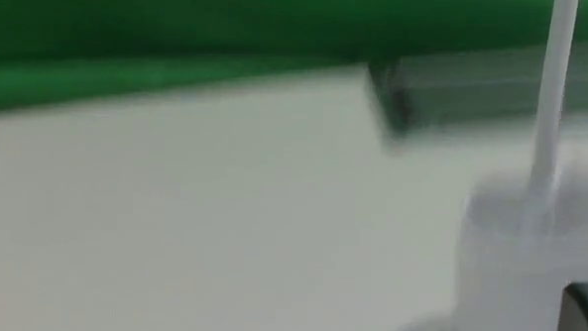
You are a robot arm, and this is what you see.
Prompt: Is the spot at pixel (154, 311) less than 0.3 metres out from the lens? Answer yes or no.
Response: No

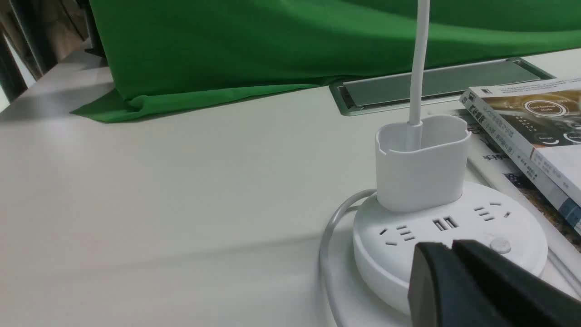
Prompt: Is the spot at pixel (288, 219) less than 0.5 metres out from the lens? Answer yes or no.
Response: Yes

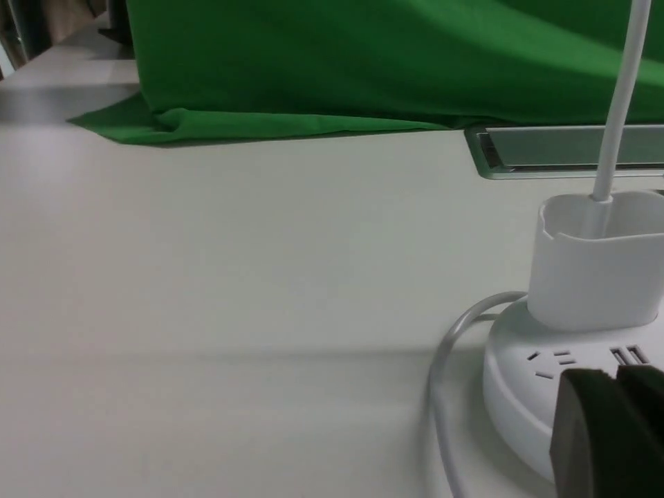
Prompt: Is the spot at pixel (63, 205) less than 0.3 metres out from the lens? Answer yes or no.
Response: No

